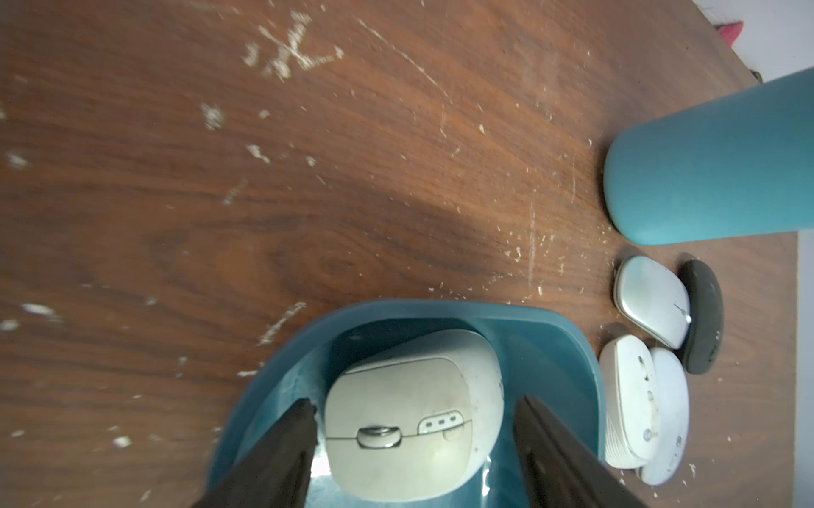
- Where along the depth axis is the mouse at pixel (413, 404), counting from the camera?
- 119 mm
